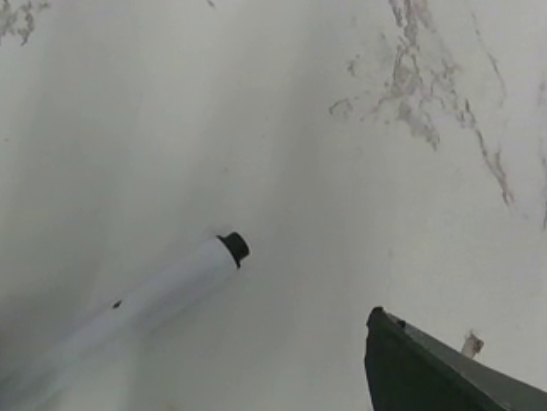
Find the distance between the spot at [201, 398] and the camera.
0.164 m
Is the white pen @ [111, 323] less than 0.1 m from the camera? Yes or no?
no
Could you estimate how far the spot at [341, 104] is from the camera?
0.180 m
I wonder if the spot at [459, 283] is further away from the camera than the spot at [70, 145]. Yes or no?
yes
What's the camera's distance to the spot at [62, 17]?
0.154 m
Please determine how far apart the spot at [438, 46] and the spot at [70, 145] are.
0.104 m
